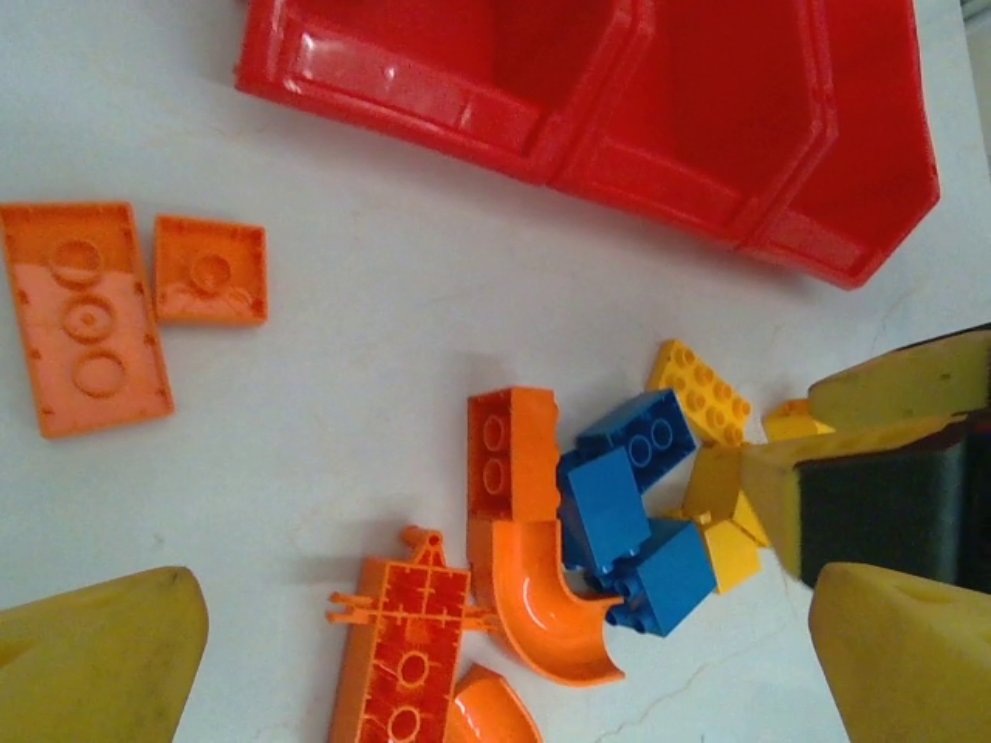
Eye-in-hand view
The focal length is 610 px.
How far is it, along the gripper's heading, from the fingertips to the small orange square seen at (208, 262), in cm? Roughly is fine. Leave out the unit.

12

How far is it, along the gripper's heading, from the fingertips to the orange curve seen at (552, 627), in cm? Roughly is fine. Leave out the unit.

10

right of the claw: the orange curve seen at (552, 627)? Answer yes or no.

Yes

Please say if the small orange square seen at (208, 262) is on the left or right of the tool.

left

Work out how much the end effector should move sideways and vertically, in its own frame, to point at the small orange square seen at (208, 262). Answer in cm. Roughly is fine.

left: 9 / up: 2

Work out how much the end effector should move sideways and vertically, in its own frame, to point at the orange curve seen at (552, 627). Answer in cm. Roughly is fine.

right: 2 / down: 12

